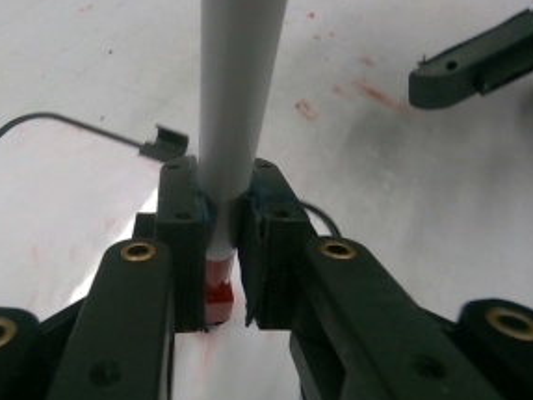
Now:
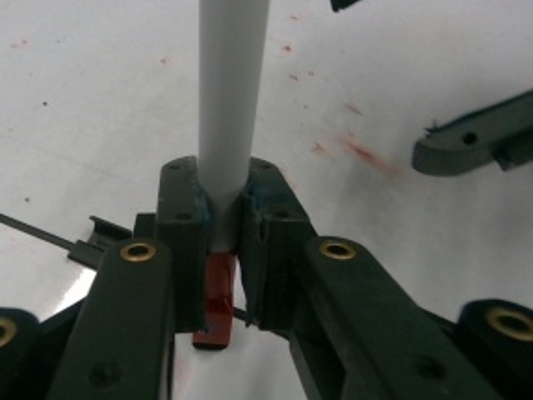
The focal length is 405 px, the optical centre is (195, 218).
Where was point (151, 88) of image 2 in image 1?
[197, 43]
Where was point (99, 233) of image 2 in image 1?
[161, 139]
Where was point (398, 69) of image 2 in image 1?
[407, 33]
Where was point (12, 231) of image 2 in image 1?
[93, 137]
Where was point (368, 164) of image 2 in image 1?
[379, 102]
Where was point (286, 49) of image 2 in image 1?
[311, 16]
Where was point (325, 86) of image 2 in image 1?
[344, 44]
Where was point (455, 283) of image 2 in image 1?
[447, 185]
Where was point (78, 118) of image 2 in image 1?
[139, 62]
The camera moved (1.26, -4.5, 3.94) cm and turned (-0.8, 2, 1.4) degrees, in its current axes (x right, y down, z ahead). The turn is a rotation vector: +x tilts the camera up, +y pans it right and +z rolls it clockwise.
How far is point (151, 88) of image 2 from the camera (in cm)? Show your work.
Match in image 1: (197, 43)
Lens distortion: small
Without the rotation = (197, 43) rotated by (0.8, -2, -1.4) degrees = (178, 36)
Parallax in y = 36 - 88 = -52 px
Pixels from centre = 36 - 218 = -182 px
Depth = (focal length · move down - pixels from centre · move ahead) / parallax = (405 · (-4.5) - (-182) · 3.94) / (-52) = (-1822.5 - (-717.08)) / (-52) = -1105.42 / (-52) = 21.3 cm
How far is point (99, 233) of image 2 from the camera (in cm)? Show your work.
Match in image 1: (161, 139)
Lens distortion: small
Without the rotation = (161, 139) rotated by (0.8, -2, -1.4) degrees = (145, 134)
Parallax in y = 134 - 233 = -99 px
Pixels from centre = 134 - 218 = -84 px
Depth = (focal length · move down - pixels from centre · move ahead) / parallax = (405 · (-4.5) - (-84) · 3.94) / (-99) = (-1822.5 - (-330.96)) / (-99) = -1491.54 / (-99) = 15.1 cm
